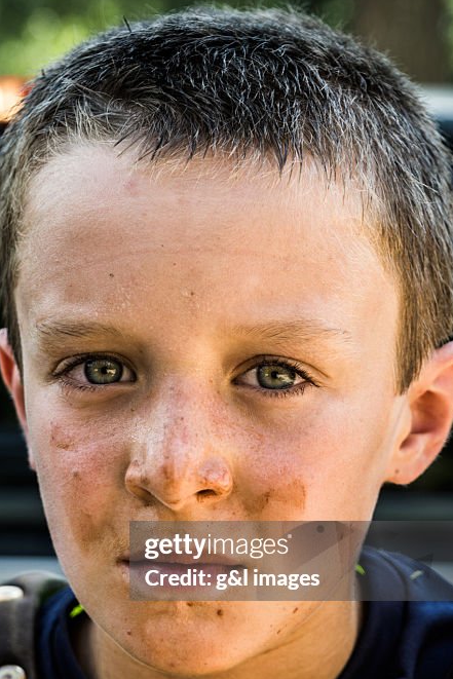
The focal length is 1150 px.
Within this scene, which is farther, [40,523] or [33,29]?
[33,29]

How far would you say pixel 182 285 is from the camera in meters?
1.27

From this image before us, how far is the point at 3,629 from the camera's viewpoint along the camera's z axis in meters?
1.59

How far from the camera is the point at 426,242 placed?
5.12 ft

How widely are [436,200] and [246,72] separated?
1.06 feet

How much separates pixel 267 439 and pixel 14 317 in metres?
0.44

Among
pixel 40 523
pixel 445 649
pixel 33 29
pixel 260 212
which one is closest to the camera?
pixel 260 212

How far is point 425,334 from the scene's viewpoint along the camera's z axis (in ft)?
5.12

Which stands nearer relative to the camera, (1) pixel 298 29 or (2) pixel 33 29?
(1) pixel 298 29

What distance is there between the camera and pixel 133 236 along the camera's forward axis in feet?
4.26

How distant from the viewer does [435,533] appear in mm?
2690

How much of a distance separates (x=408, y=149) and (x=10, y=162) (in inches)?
21.8

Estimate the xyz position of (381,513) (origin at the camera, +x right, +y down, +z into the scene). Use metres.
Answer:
(0.36, 0.40, 2.65)

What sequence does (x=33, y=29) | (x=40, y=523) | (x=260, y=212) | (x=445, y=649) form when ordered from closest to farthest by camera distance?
1. (x=260, y=212)
2. (x=445, y=649)
3. (x=40, y=523)
4. (x=33, y=29)

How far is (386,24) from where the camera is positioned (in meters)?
7.60

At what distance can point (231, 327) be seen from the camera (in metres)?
1.27

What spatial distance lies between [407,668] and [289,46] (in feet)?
2.79

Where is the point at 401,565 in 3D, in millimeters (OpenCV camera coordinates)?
(261, 337, 1713)

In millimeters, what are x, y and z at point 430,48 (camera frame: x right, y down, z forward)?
(1326, -1885, 7591)

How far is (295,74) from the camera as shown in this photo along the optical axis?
5.05 feet

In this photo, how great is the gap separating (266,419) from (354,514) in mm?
194

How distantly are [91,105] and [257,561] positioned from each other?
615mm

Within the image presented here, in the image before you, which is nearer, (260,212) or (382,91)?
(260,212)
